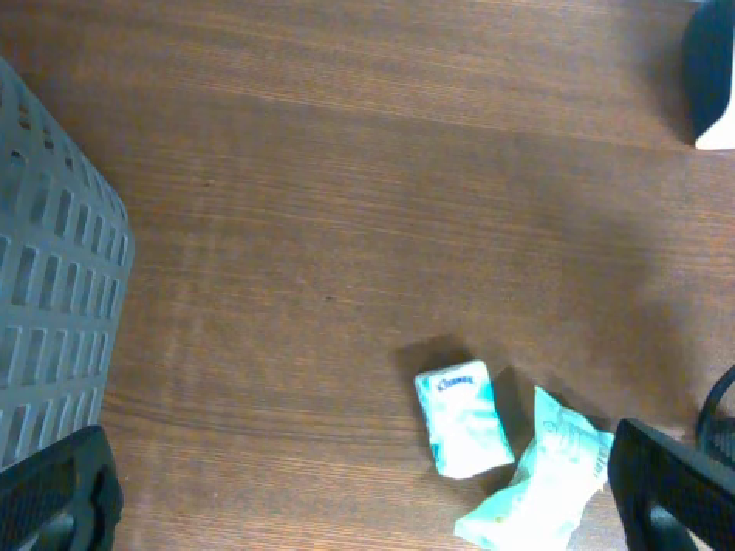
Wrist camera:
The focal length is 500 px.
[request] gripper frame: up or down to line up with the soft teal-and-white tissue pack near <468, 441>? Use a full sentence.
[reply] For pointing at the soft teal-and-white tissue pack near <468, 441>, the required vertical shift in the gripper's frame is down.
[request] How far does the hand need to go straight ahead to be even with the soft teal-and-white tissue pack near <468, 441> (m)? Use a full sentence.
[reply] Along where the gripper points, the separation between its tips and the soft teal-and-white tissue pack near <468, 441> is 0.194 m.
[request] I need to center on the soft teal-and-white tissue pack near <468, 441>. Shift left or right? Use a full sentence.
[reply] From the hand's current position, the soft teal-and-white tissue pack near <468, 441> is to the right.
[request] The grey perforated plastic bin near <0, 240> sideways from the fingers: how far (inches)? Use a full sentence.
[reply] The sideways correction needed to align the end effector with the grey perforated plastic bin near <0, 240> is 6.2 in to the left.
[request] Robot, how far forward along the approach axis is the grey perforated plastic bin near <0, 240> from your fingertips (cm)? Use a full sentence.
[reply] The along-axis distance from the fingertips to the grey perforated plastic bin near <0, 240> works out to 12.7 cm.
